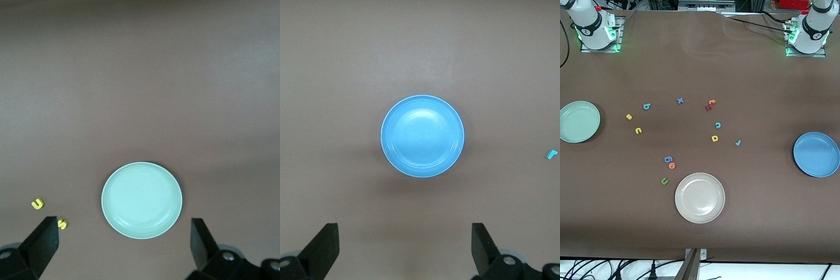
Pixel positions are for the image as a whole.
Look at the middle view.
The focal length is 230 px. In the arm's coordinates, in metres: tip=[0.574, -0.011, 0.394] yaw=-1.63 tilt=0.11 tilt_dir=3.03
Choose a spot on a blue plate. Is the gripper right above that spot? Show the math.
Blue plate: pixel (422, 136)
Spot straight below the gripper: (416, 135)
Error right in the picture ≈ 0.014 m
Error up in the picture ≈ -0.001 m
Picture right, in the arm's axes = (cos(yaw), sin(yaw)) = (cos(-1.63), sin(-1.63)) = (-0.059, -0.998)
Picture up, in the arm's axes = (-sin(yaw), cos(yaw)) = (0.998, -0.059)
Move = error right * picture right + error up * picture up = 0.014 * (-0.059, -0.998) + (-0.001) * (0.998, -0.059) = (-0.002, -0.014) m
New position = tip + move = (0.574, -0.011) + (-0.002, -0.014) = (0.572, -0.025) m
Length of the move = sqrt((-0.002)^2 + (-0.014)^2) = 0.014 m
Lined up (within 0.02 m)? 0.014 < 0.02, so yes
